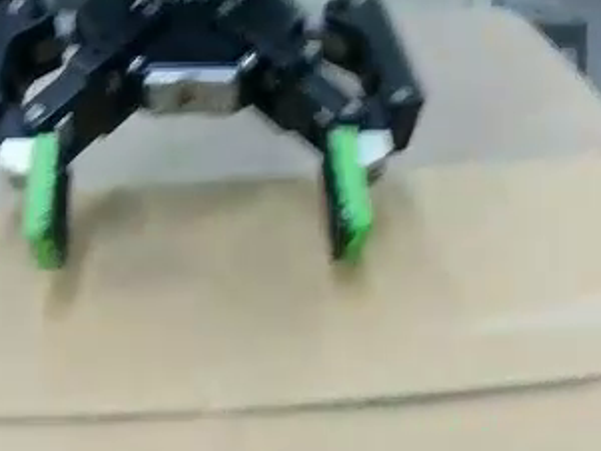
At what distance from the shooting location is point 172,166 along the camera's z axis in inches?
19.23

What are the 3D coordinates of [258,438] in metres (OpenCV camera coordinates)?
(-0.010, 0.054, 0.178)

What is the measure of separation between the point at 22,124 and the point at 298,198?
0.10 m

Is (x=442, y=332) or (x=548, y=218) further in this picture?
(x=548, y=218)

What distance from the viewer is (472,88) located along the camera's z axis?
23.18 inches

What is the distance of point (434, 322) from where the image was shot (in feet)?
0.70

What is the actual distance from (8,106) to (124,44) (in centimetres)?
4.4

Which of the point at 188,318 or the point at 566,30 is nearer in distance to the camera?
the point at 188,318

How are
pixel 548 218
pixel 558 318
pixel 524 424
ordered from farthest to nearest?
pixel 548 218 > pixel 558 318 > pixel 524 424

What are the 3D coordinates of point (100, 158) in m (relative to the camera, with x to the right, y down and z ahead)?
(-0.140, -0.049, 0.497)

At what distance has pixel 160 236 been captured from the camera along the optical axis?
0.800ft

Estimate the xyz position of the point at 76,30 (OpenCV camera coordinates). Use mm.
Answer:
(-77, -70, 243)

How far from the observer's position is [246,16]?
0.25m

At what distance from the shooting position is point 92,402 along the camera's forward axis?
0.606ft

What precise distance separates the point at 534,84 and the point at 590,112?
0.06 m

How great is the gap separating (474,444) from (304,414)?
45 mm

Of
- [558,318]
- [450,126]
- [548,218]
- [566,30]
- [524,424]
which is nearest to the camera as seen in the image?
[524,424]

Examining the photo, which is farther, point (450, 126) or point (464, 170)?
point (450, 126)

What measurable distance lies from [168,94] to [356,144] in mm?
68

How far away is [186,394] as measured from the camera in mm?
189

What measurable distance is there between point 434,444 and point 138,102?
6.08 inches

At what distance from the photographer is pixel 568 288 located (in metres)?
0.23

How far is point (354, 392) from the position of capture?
191 millimetres
